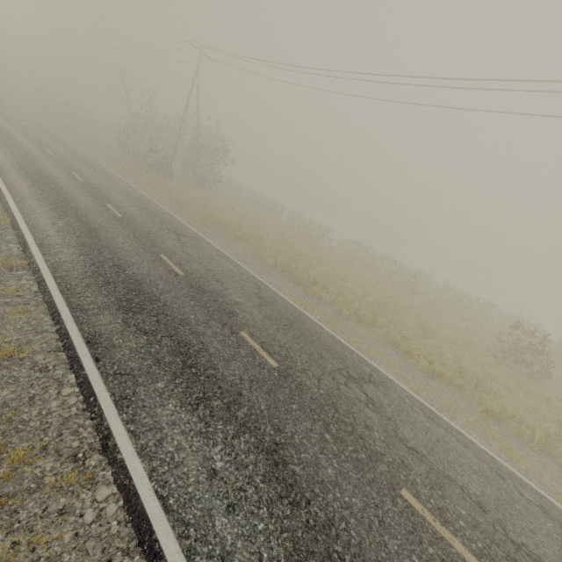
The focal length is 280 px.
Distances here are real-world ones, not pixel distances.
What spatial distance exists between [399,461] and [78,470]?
5.70 meters

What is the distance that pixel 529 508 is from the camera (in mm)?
5934

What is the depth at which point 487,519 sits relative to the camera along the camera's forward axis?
5273 mm

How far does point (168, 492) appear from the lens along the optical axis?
3.96m

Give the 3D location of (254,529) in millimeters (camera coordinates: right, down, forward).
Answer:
(-370, 3435, 3877)

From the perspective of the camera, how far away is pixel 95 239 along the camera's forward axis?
10094 millimetres

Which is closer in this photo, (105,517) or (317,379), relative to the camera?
(105,517)

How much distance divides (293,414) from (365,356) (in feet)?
15.4

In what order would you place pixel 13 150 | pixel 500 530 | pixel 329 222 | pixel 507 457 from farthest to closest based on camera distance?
pixel 329 222 → pixel 13 150 → pixel 507 457 → pixel 500 530

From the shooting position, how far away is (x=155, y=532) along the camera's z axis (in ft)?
11.6

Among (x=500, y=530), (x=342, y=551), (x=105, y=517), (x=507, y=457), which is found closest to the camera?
(x=105, y=517)

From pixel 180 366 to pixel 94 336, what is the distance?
6.44ft

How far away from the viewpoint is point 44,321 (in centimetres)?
613

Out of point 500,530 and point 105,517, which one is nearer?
point 105,517

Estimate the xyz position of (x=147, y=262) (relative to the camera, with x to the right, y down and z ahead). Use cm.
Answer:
(-469, -66, 984)

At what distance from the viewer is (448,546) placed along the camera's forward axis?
454cm

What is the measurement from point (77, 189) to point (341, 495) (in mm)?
17202

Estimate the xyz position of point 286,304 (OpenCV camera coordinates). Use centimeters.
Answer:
(22, 91, 1099)

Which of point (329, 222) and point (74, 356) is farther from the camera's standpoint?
point (329, 222)

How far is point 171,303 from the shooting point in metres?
8.07

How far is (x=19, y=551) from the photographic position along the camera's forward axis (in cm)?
311

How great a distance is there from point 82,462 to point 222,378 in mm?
2684

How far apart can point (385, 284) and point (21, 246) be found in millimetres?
18215
